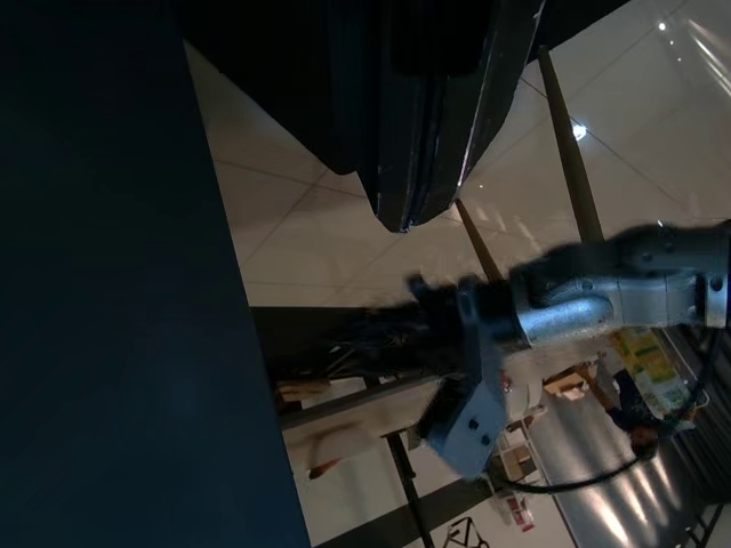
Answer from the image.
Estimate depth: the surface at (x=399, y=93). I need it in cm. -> I'd estimate 6.8 centimeters.
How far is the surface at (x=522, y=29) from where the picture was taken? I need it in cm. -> 6.4 centimeters or so.
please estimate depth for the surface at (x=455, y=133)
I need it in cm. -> About 7.4 centimeters from the camera.
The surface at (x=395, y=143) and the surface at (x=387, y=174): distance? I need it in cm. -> That's roughly 0.8 centimeters.
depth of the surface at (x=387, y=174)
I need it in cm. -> Estimated at 8.3 centimeters.
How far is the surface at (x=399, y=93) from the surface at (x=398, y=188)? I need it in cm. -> Just about 2.1 centimeters.
